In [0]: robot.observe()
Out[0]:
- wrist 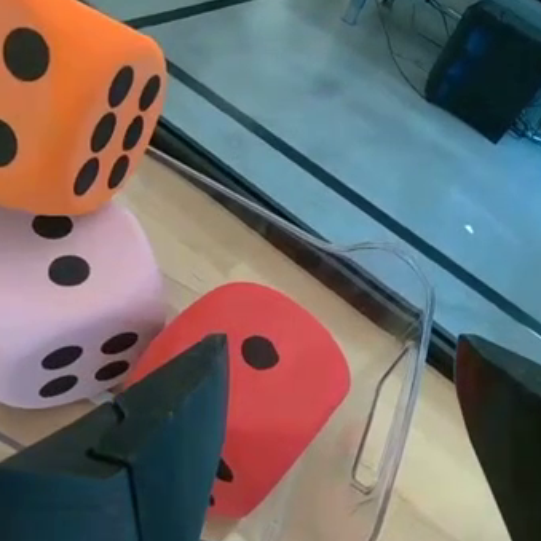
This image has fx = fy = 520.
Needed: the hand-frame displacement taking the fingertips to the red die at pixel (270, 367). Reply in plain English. 2.4 centimetres to the left, 6.4 centimetres down and 10.1 centimetres forward in the hand's frame.
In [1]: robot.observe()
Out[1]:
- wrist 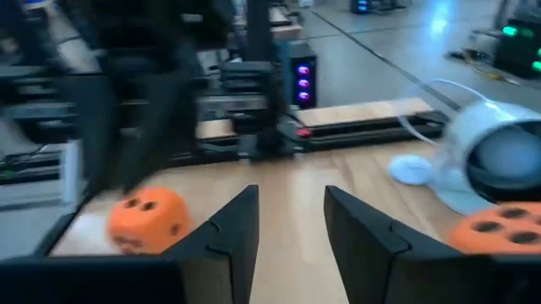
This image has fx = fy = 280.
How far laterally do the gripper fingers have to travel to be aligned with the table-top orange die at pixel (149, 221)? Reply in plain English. Roughly 16.0 centimetres to the left.
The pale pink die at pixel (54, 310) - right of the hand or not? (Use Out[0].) no
